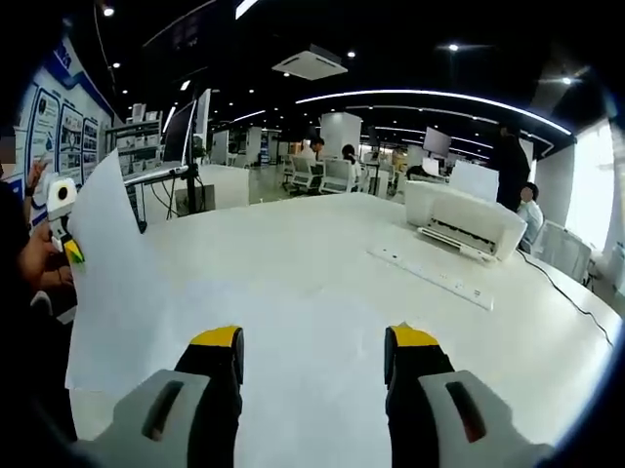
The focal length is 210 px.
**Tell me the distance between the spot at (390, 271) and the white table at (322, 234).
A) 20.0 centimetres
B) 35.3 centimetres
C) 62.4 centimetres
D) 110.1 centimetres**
A

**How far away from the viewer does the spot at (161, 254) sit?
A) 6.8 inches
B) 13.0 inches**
B

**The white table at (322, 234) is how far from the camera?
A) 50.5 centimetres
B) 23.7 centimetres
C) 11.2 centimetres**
A

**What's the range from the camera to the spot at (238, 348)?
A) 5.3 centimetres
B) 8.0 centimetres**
B

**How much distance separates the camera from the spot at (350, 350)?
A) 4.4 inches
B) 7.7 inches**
B

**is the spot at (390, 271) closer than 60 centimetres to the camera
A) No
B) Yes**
B

